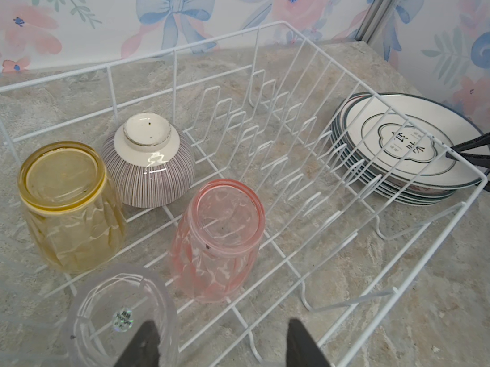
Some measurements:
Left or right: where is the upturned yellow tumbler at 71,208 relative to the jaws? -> Left.
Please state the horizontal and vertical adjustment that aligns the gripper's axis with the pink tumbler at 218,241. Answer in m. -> Left by 0.001 metres; down by 0.064 metres.
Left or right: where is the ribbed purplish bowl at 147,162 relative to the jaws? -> Left.
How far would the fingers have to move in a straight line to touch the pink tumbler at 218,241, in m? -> Roughly 0.133 metres.
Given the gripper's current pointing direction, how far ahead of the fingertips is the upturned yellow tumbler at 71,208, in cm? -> Roughly 12.5 centimetres.
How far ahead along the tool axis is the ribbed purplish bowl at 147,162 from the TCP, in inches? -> Roughly 8.5 inches.
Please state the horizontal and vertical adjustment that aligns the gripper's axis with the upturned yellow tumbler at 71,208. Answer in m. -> Left by 0.109 metres; down by 0.040 metres.
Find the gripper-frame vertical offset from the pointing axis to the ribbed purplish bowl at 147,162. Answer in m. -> Down by 0.049 metres.
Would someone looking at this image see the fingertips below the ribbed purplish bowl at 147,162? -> Yes.
